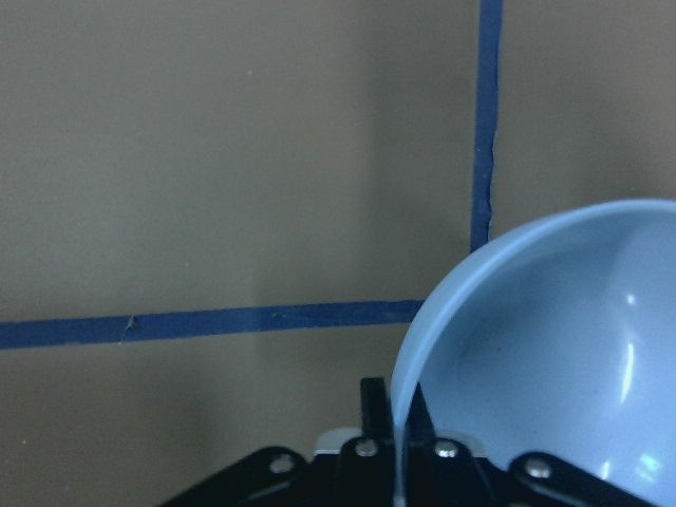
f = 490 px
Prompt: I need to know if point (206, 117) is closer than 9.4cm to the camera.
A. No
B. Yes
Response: A. No

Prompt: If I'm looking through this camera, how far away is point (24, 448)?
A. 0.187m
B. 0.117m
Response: A. 0.187m

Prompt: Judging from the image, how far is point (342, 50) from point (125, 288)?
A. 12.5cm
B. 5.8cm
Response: A. 12.5cm

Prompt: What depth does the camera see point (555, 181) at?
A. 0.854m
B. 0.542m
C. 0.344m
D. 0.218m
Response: D. 0.218m

